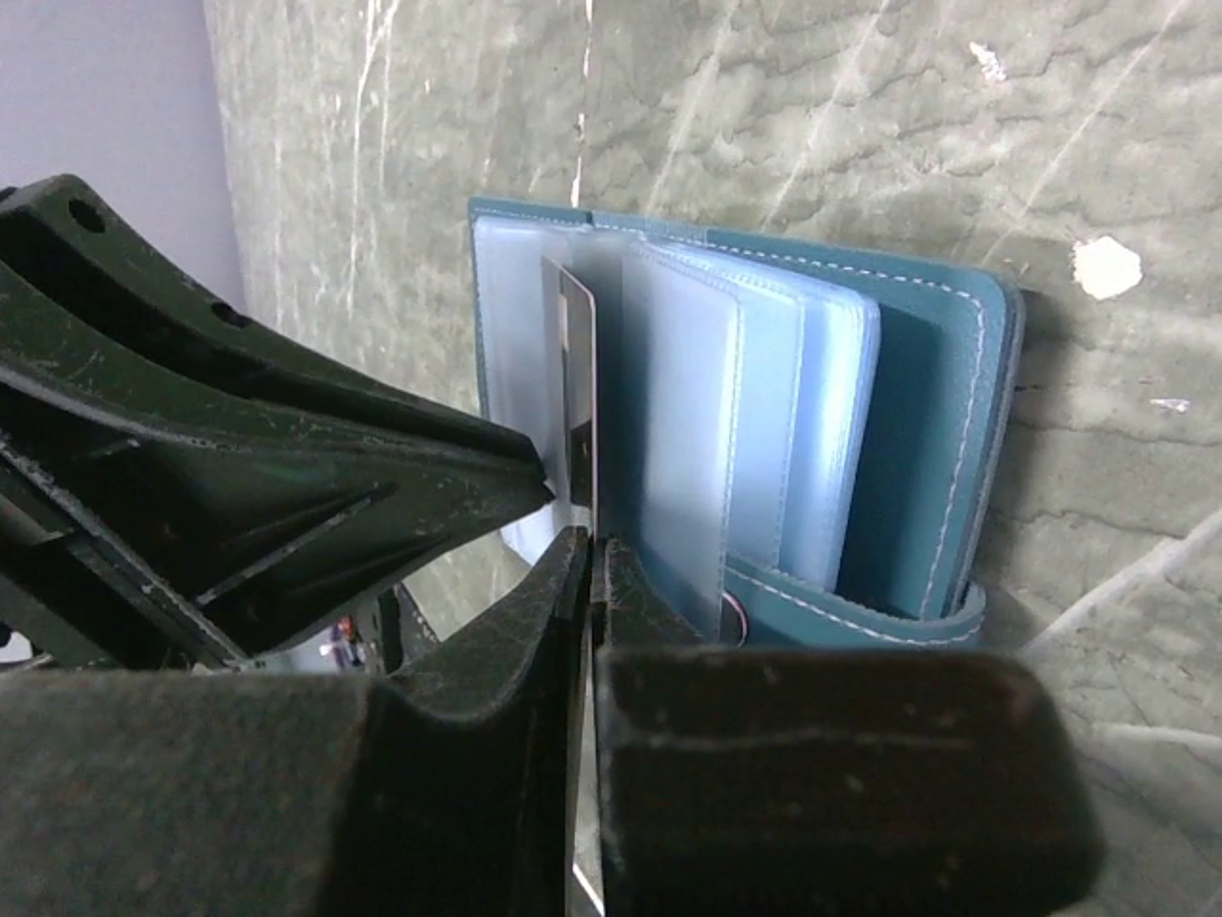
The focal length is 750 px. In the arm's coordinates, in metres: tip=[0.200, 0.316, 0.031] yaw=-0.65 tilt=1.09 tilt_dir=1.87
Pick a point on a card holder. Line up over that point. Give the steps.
Card holder: at (948, 339)
Spot straight below the gripper: (695, 514)
Offset right in the image ≈ 0.060 m
Offset up in the image ≈ 0.048 m
Image right, in the arm's axes = (cos(yaw), sin(yaw)) = (cos(-0.65), sin(-0.65)) = (0.796, -0.605)
Image up, in the arm's axes = (-sin(yaw), cos(yaw)) = (0.605, 0.796)
Move = offset right · image right + offset up · image up = 0.060 · (0.796, -0.605) + 0.048 · (0.605, 0.796) = (0.077, 0.002) m
Target = tip + move = (0.200, 0.316) + (0.077, 0.002) = (0.277, 0.318) m
Distance to move = √(0.077² + 0.002²) = 0.077 m
Lined up already (within 0.02 m)? 0.077 ≥ 0.02, so no
